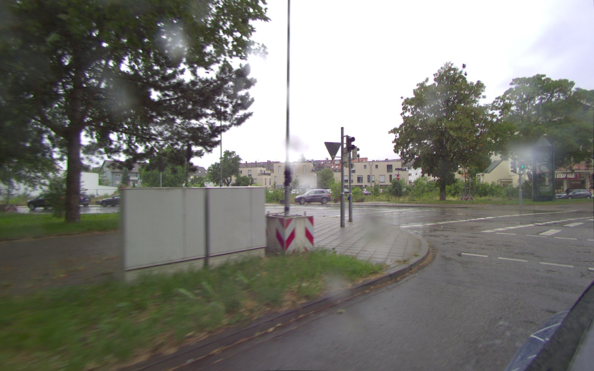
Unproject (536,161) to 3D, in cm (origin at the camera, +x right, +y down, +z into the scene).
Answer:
(1997, -164, 2518)

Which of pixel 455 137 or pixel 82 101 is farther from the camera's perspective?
pixel 455 137

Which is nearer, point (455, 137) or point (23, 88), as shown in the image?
point (23, 88)

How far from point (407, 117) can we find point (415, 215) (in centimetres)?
1686

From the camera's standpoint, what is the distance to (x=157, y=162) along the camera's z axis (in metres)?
13.5

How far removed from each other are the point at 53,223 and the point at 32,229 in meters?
1.11

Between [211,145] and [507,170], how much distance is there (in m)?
59.0

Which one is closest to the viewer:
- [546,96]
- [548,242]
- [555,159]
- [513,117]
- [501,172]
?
[548,242]

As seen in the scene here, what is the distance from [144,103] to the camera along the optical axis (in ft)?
27.9

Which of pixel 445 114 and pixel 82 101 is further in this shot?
pixel 445 114

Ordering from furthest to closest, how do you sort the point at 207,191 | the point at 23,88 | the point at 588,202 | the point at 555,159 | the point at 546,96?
the point at 546,96
the point at 555,159
the point at 588,202
the point at 23,88
the point at 207,191

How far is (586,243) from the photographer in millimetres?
7556

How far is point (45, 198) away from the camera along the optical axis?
15.0m

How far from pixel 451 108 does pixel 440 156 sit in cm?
428

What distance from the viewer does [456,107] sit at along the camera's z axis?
94.1ft

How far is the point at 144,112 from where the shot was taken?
9.87 m

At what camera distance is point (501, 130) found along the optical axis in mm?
28112

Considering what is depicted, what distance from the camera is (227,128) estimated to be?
14.0 meters

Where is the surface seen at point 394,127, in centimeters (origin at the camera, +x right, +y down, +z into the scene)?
(1016, -525, 3068)

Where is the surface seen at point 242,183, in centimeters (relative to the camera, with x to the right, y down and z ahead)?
(-89, 3, 537)

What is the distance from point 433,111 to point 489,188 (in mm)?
25480

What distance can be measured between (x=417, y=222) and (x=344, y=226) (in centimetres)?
395

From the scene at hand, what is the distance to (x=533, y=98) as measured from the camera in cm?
2984
